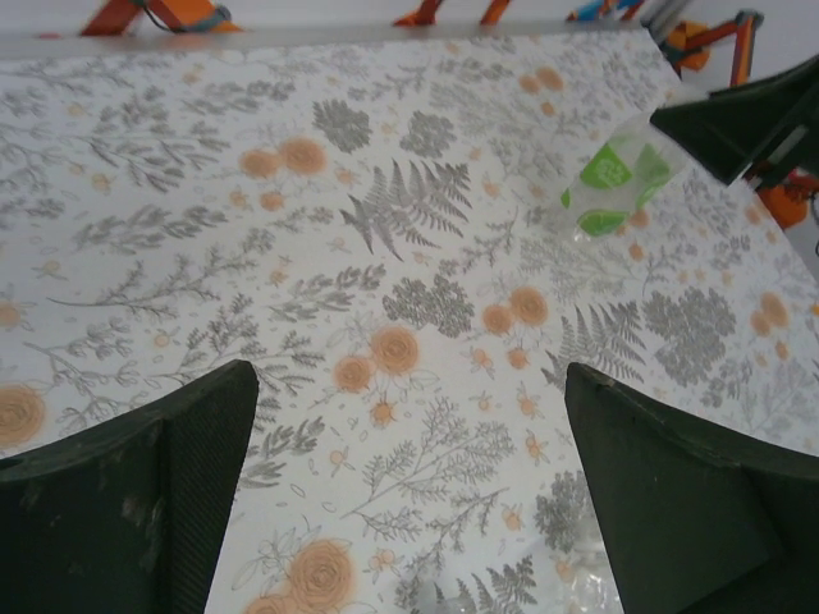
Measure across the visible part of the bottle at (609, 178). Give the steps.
Actual span ≈ 6.0 cm
Edges: (591, 160), (638, 209)
Span in pixels = √((638 − 591)² + (209 − 160)²) = 68 px
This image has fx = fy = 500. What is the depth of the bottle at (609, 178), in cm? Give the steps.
Distance = focal length × actual span ÷ span in pixels = 500 × 6.0 ÷ 68 = 44.1 cm
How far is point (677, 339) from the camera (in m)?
0.53
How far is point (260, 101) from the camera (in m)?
0.46
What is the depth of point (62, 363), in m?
0.32
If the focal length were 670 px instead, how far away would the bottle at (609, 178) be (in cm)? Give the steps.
Distance = focal length × actual span ÷ span in pixels = 670 × 6.0 ÷ 68 = 59.1 cm
